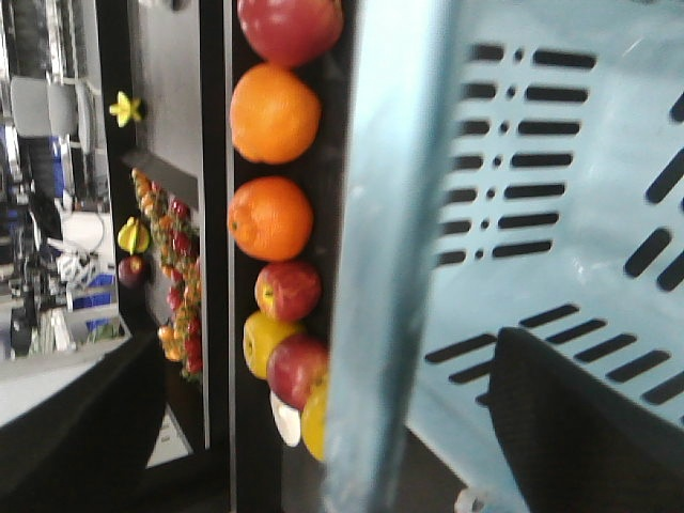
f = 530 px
1. Considering the location of the dark apple at (297, 362), what displacement along the camera's left/right, up/down and forward/back would the basket at (559, 245) need to reach it? (Unit: cm) No need to be exact. Use signs: + is right and down and forward.
-16, 13, 23
2. In image coordinates, is the orange fruit at (274, 107) located right or left of the basket at (559, 245)?
left
3. The dark apple won't move. To reach it, does the orange fruit at (274, 107) go up or down in the image?
down
4. Would carrying the basket at (559, 245) to the orange fruit at (274, 107) move it farther from the camera or closer to the camera?
farther
